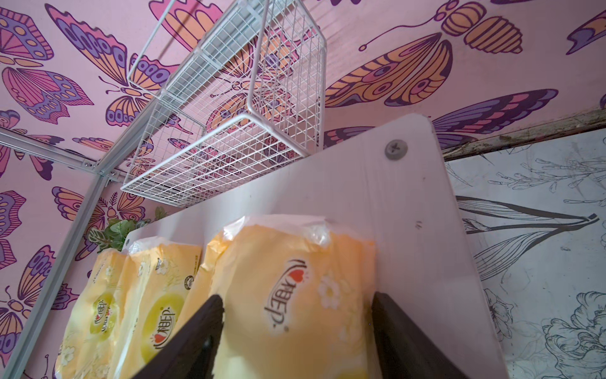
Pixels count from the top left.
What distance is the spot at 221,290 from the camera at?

From the lens, the spot at 221,290 is about 9.8 cm away.

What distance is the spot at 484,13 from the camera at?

From the lens, the spot at 484,13 is about 23.8 cm away.

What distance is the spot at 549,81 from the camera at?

From the lens, the spot at 549,81 is about 29.8 cm away.

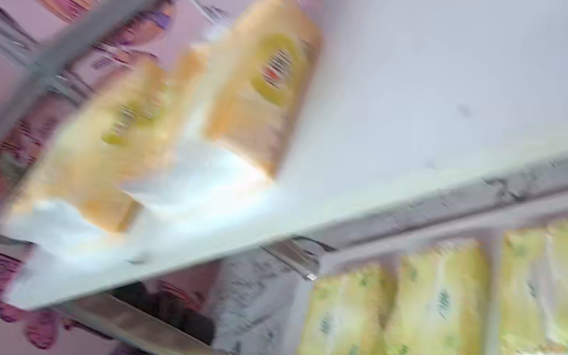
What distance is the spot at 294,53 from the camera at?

From the lens, the spot at 294,53 is about 29.6 cm away.

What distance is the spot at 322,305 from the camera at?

From the lens, the spot at 322,305 is about 54.4 cm away.

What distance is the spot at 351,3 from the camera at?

From the lens, the spot at 351,3 is about 33.6 cm away.

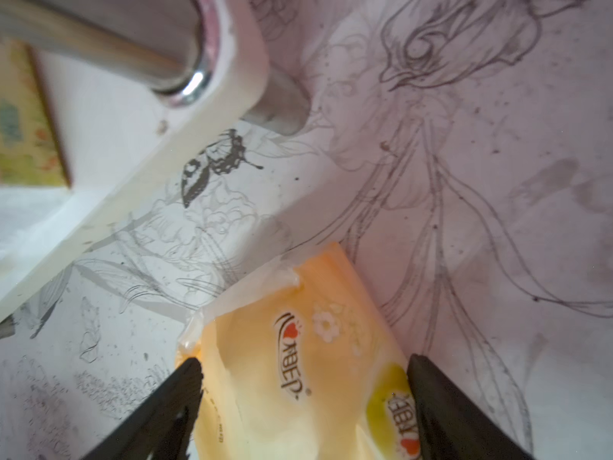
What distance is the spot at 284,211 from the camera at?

From the lens, the spot at 284,211 is about 13.9 cm away.

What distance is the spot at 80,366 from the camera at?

From the lens, the spot at 80,366 is about 26.4 cm away.

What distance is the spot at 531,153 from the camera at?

From the lens, the spot at 531,153 is about 9.2 cm away.

